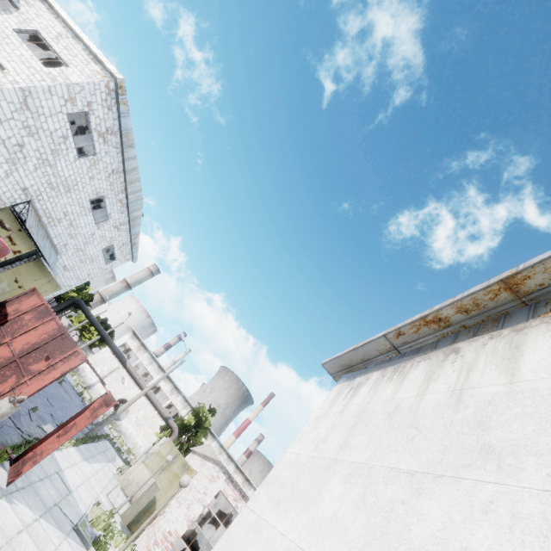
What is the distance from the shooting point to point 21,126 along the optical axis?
13.1 m

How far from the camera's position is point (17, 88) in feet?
39.0

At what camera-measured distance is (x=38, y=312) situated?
1080 centimetres

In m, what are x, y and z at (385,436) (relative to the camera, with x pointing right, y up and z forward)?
(1.79, -2.61, 4.48)

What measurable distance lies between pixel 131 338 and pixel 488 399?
50.9 m

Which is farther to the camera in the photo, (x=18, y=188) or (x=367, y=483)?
(x=18, y=188)

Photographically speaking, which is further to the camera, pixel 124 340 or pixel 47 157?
pixel 124 340

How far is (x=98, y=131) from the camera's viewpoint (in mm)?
15828

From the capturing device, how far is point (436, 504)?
2922 millimetres

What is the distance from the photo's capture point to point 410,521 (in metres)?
2.98

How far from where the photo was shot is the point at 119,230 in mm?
23984

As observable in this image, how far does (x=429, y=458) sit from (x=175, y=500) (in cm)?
1710

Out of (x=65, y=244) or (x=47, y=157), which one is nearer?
(x=47, y=157)

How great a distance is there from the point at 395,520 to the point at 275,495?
10.3ft

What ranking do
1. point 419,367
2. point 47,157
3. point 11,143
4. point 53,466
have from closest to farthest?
point 419,367
point 53,466
point 11,143
point 47,157

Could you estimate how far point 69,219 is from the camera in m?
19.4

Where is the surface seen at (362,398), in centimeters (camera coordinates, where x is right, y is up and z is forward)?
(194, -275, 618)

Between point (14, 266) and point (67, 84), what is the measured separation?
13.5 m

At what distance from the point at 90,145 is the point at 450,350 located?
86.6 feet

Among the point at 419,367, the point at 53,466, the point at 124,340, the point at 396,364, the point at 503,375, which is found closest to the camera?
the point at 503,375

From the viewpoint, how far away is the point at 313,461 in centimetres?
545

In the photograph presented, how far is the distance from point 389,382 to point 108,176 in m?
21.0

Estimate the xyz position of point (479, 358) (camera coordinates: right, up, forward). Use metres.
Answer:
(3.23, -1.32, 4.38)
